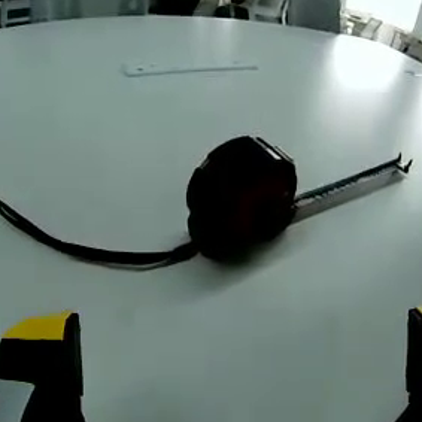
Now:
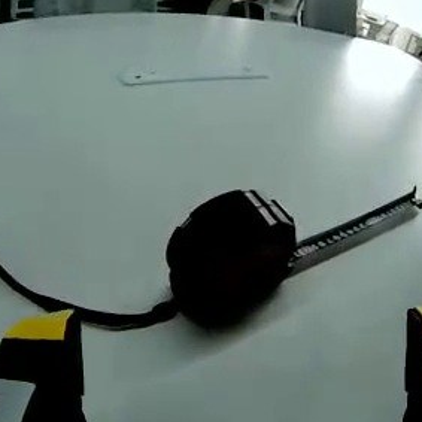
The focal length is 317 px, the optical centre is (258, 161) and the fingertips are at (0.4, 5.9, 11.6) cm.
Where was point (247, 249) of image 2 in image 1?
[259, 179]
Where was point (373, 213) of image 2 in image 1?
[363, 174]
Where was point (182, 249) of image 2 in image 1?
[200, 189]
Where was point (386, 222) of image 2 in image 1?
[375, 182]
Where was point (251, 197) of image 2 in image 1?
[258, 141]
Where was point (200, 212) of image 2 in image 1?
[215, 154]
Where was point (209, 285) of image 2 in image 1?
[224, 222]
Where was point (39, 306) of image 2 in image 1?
[67, 254]
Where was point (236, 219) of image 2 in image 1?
[246, 159]
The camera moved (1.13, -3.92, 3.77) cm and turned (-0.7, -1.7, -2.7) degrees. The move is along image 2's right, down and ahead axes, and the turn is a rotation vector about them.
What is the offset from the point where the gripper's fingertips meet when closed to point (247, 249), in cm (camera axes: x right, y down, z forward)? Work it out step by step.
Same point in image 1: (259, 179)
Lens distortion: small
Corrected for the turn = (259, 179) rotated by (0.7, 1.7, 2.7) degrees = (268, 175)
Disparity in y = 175 - 249 = -74 px
Pixels from centre = 175 - 161 = 14 px
Depth = (focal length * move down - pixels from centre * move ahead) / disparity = (317 * (-3.92) - 14 * 3.77) / (-74) = (-1242.64 - 52.78) / (-74) = -1295.42 / (-74) = 17.5 cm
Right of the camera: about -0.6 cm
Down from the camera: about 5.0 cm
From the fingertips = (right, down, depth) - fingertips = (-0.6, 5.0, 17.5) - (0.4, 5.9, 11.6) = (-1.0, -0.9, 5.9) cm
Is that point where the fingertips would close? no
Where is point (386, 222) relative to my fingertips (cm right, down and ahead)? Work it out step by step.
Same point in image 1: (375, 182)
Lens distortion: too large to triangulate
Depth by eye: about 33.7 cm
Right of the camera: about 14.7 cm
Down from the camera: about 7.1 cm
From the fingertips = (right, down, depth) - fingertips = (14.7, 7.1, 33.7) - (0.4, 5.9, 11.6) = (14.3, 1.2, 22.1) cm
Is that point where the fingertips would close? no
